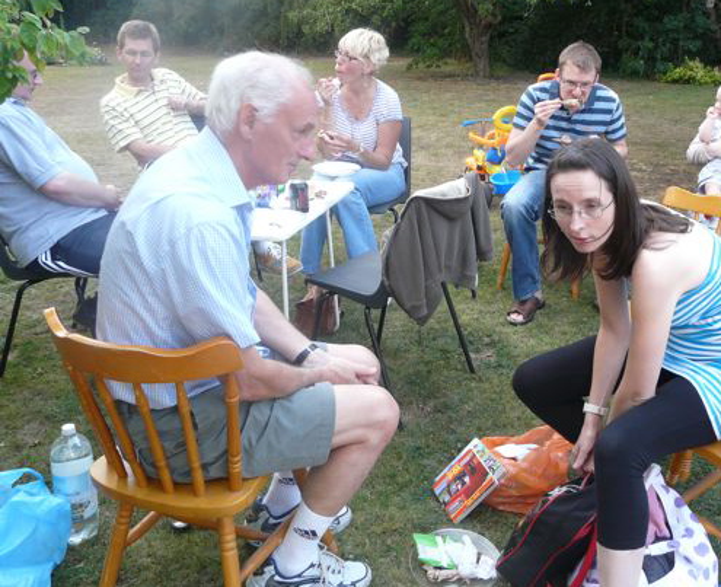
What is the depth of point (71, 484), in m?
2.271
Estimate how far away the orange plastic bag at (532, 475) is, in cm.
236.1
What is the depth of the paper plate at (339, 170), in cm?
371.3
